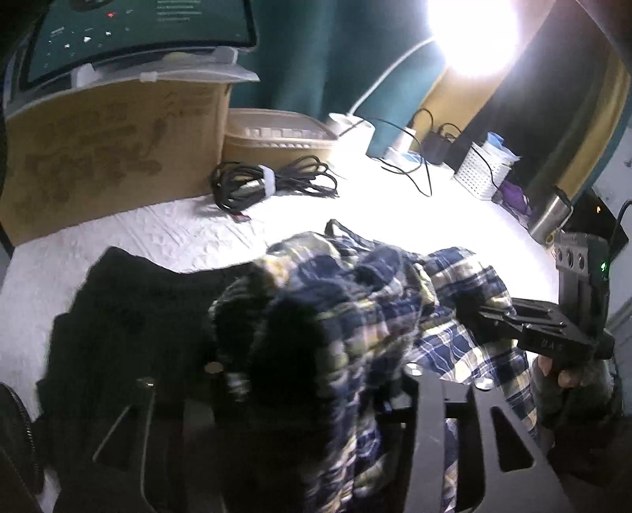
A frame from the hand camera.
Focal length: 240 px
How far is the surface at (149, 274) located from the surface at (434, 382), in cm?
Answer: It comes to 16.3 cm.
How far is the surface at (311, 123) located from the surface at (228, 323), in cm?
Answer: It comes to 31.2 cm.
How far is the surface at (478, 221) located from the surface at (406, 61), in cm?
Answer: It comes to 33.0 cm.
Depth check: which is nearer the camera, the surface at (149, 274) or the surface at (478, 221)?
Answer: The closer one is the surface at (149, 274).
Find the depth of the surface at (406, 61). I need it in cm.
Answer: The camera is 23.6 cm from the surface at (406, 61).
Determine whether the surface at (434, 382) or the surface at (179, 167) is closer to the camera.
Answer: Going with the surface at (434, 382).
Work out how far the surface at (311, 123) is from the camera's viewpoint. I need it in cm.
Answer: 30.1 cm, roughly.
distance camera the surface at (228, 323)
I need it in cm.
Answer: It's 7.4 cm away.
